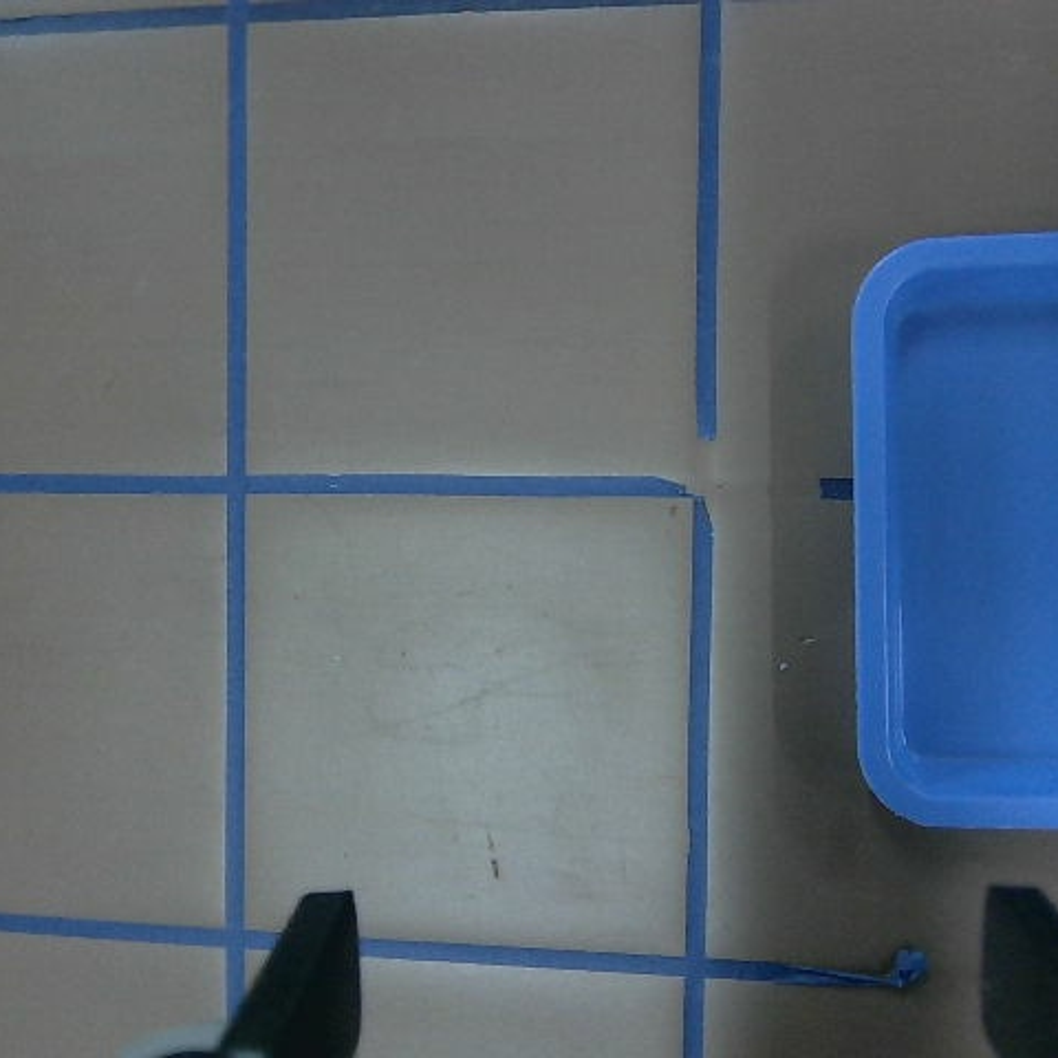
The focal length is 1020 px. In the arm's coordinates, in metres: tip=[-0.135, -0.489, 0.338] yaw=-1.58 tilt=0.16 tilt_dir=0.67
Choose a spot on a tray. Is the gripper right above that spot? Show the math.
Tray: at (946, 439)
Where the gripper would land: (700, 657)
Gap right in the picture ≈ 0.119 m
Gap up in the picture ≈ 0.104 m
Picture right, in the arm's axes = (cos(yaw), sin(yaw)) = (cos(-1.58), sin(-1.58)) = (-0.009, -1.000)
Picture up, in the arm's axes = (-sin(yaw), cos(yaw)) = (1.000, -0.009)
Move = gap right × picture right + gap up × picture up = 0.119 × (-0.009, -1.000) + 0.104 × (1.000, -0.009) = (0.103, -0.120) m
Goal = tip + move = (-0.135, -0.489) + (0.103, -0.120) = (-0.032, -0.609) m
Distance to move = √(0.103² + (-0.120)²) = 0.158 m
Lined up (within 0.02 m)? 0.158 ≥ 0.02, so no
